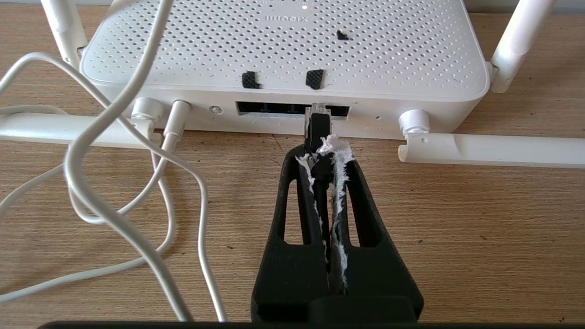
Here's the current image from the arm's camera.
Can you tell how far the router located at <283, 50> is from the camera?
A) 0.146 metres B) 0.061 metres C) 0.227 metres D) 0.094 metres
A

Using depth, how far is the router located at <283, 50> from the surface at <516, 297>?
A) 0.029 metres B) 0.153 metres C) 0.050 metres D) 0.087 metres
B

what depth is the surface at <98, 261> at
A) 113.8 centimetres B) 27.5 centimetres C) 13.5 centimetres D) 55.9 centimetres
C

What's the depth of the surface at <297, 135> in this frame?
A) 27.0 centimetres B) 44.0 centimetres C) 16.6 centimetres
C

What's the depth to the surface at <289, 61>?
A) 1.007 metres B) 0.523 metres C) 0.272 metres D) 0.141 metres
D

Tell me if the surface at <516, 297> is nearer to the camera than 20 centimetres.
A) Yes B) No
A

